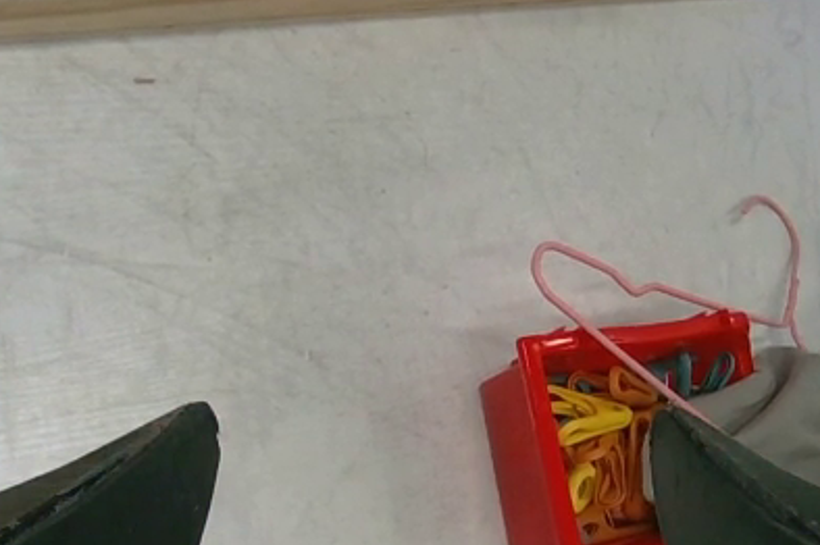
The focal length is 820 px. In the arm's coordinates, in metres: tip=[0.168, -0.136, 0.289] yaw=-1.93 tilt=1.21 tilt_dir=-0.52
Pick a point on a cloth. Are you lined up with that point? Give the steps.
Cloth: pixel (798, 410)
Where the gripper would land if lowered straight down: (239, 513)
Offset right in the picture ≈ 0.288 m
Offset up in the picture ≈ 0.061 m
Picture right, in the arm's axes = (cos(yaw), sin(yaw)) = (cos(-1.93), sin(-1.93)) = (-0.352, -0.936)
Picture up, in the arm's axes = (-sin(yaw), cos(yaw)) = (0.936, -0.352)
Move = offset right × picture right + offset up × picture up = 0.288 × (-0.352, -0.936) + 0.061 × (0.936, -0.352) = (-0.044, -0.291) m
Goal = tip + move = (0.168, -0.136) + (-0.044, -0.291) = (0.124, -0.427) m
Distance to move = √((-0.044)² + (-0.291)²) = 0.294 m
Lined up (within 0.02 m)? 0.294 ≥ 0.02, so no
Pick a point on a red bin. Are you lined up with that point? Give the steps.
Red bin: pixel (517, 402)
Where the gripper would land if lowered straight down: (239, 513)
Offset right in the picture ≈ 0.128 m
Offset up in the picture ≈ 0.057 m
Picture right, in the arm's axes = (cos(yaw), sin(yaw)) = (cos(-1.93), sin(-1.93)) = (-0.352, -0.936)
Picture up, in the arm's axes = (-sin(yaw), cos(yaw)) = (0.936, -0.352)
Move = offset right × picture right + offset up × picture up = 0.128 × (-0.352, -0.936) + 0.057 × (0.936, -0.352) = (0.008, -0.140) m
Goal = tip + move = (0.168, -0.136) + (0.008, -0.140) = (0.176, -0.276) m
Distance to move = √(0.008² + (-0.140)²) = 0.140 m
Lined up (within 0.02 m)? 0.140 ≥ 0.02, so no
